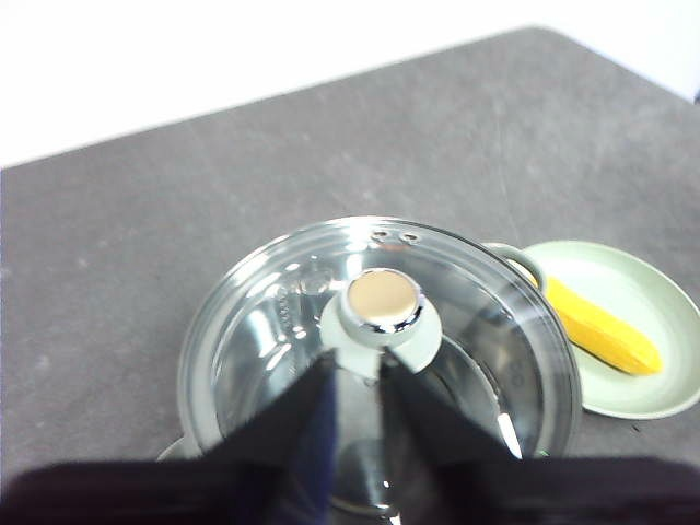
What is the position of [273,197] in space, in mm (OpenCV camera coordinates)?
(-106, -83, 625)

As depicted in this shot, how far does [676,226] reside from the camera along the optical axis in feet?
1.953

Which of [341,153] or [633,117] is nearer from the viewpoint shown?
[341,153]

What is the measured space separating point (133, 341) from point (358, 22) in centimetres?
59.6

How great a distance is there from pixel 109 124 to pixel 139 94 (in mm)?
59

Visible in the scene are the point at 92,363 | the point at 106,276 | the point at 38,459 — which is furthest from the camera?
the point at 106,276

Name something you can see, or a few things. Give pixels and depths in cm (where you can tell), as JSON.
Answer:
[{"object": "domed glass lid", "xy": [377, 350]}, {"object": "round sage-green knob", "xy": [382, 301], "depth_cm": 26.5}]

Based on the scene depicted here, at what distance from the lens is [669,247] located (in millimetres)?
572

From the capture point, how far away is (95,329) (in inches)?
19.14

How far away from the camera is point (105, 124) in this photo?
68.8 cm

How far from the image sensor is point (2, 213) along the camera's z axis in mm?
601

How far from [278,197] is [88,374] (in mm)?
290

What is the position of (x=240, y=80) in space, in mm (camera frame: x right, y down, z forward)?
(-177, -275, 748)

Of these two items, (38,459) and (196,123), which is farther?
(196,123)

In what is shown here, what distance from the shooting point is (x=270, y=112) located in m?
0.762

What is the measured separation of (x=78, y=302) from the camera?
0.510 metres

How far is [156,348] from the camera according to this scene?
472 millimetres

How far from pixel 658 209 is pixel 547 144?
6.76 inches
